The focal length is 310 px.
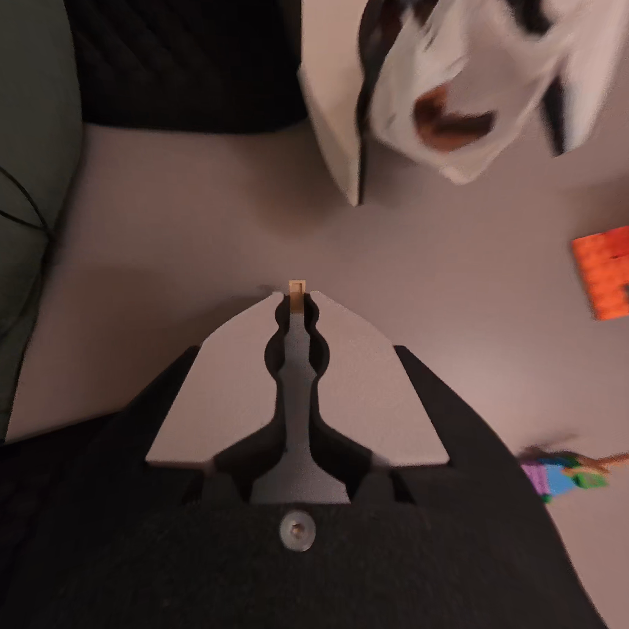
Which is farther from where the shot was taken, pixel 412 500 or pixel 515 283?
pixel 515 283

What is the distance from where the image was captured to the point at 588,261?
18.4cm

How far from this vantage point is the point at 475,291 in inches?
7.26

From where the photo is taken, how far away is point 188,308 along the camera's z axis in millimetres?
179

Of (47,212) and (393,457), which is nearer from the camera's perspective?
(393,457)

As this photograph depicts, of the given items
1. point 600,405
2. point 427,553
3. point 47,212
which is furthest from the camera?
point 600,405

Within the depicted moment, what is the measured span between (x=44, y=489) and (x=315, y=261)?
186mm

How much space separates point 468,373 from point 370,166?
13.6 cm

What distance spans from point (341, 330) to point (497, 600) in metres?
0.071

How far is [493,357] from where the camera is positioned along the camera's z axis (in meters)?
0.181

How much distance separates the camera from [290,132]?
7.57 inches

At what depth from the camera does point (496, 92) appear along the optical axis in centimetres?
8.5

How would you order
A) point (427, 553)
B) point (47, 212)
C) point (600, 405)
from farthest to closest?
point (600, 405), point (47, 212), point (427, 553)

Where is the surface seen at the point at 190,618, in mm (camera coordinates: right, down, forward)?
(-17, 41, 40)

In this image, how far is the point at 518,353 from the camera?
0.594 ft

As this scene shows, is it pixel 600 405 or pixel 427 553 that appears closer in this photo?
pixel 427 553

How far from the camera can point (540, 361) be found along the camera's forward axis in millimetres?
181

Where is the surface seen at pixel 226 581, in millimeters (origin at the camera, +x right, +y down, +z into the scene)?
(-13, 38, 43)

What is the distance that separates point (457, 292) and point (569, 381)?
0.078 m

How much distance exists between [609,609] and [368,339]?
209 millimetres

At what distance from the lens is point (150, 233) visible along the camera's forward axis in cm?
18.3

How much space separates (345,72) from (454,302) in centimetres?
12.8

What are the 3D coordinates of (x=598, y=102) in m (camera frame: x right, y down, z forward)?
(0.091, -0.069, 0.105)
